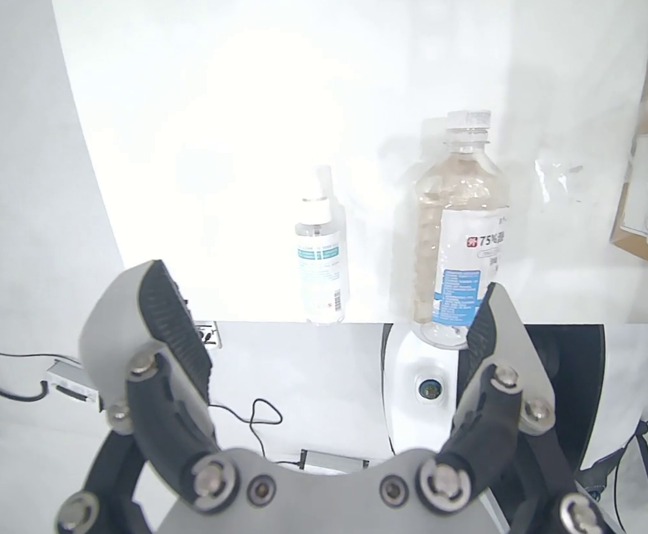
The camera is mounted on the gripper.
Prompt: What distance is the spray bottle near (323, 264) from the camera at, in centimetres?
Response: 26.6 centimetres from the camera.

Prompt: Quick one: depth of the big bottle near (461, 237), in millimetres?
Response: I'd say 215 millimetres.

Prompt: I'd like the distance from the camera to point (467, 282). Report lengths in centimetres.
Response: The camera is 22.5 centimetres from point (467, 282).

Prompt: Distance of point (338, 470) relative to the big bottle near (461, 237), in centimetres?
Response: Around 129.4 centimetres.

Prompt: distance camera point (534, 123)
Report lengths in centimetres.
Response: It's about 23.6 centimetres away.

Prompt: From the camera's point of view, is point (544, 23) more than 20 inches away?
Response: no

